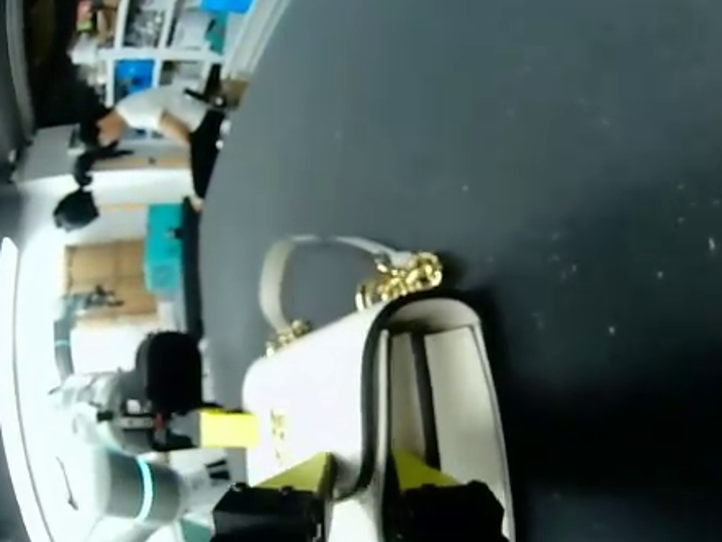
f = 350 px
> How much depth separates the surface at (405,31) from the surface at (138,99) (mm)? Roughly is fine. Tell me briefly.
The depth of the surface at (138,99) exceeds that of the surface at (405,31) by 1343 mm.
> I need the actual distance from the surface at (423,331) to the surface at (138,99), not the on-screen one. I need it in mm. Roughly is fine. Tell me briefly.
From the surface at (423,331) to the surface at (138,99) it is 2145 mm.
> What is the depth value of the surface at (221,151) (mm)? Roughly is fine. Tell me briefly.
The camera sees the surface at (221,151) at a depth of 585 mm.
